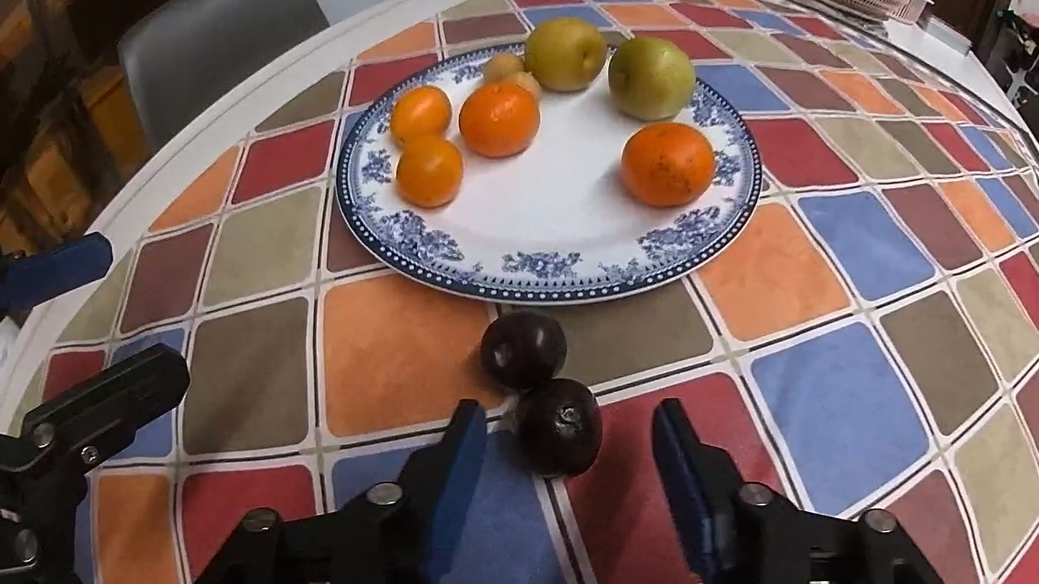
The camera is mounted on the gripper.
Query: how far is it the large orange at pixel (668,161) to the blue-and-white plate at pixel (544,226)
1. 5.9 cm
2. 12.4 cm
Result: 1.
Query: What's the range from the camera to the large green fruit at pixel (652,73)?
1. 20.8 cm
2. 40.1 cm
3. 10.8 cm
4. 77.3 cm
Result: 1.
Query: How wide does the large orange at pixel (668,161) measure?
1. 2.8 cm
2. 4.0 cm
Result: 2.
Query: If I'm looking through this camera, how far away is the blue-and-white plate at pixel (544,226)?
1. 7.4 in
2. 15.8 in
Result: 1.
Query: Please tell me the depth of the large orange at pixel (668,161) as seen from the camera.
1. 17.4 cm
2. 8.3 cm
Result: 1.
